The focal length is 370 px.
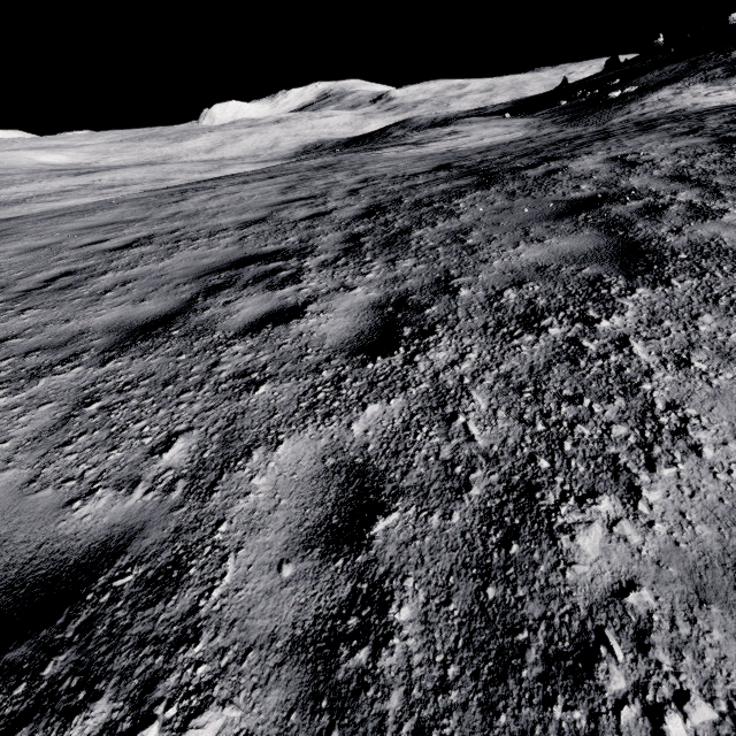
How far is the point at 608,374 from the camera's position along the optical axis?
192 cm

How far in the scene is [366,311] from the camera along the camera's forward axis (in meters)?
2.99

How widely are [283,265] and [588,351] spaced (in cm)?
335

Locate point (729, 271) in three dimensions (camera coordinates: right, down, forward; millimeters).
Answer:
(2515, -668, 2559)

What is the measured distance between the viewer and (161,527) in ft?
5.05

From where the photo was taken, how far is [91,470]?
73.3 inches

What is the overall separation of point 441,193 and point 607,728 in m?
6.77

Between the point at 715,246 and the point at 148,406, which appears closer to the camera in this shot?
the point at 148,406

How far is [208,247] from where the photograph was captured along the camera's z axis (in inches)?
216

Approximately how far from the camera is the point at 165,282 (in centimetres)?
434

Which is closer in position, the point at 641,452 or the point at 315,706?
the point at 315,706

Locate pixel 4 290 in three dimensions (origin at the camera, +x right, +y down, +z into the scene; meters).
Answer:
(-4.81, -1.03, 4.86)

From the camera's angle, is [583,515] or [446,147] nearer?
[583,515]

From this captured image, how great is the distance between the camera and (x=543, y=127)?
20.4 meters

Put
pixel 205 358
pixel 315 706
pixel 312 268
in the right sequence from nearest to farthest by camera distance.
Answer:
pixel 315 706 < pixel 205 358 < pixel 312 268

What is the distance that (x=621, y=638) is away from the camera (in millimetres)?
1040

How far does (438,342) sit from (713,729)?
1904mm

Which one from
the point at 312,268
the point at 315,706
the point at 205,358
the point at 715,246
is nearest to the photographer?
the point at 315,706

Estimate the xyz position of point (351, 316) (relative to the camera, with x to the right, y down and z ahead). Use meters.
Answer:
(-0.13, -0.41, 2.94)

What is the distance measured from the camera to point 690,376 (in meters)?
1.81

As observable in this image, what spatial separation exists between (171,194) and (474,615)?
1355cm

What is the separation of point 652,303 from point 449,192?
15.6ft

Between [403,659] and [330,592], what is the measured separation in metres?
0.30
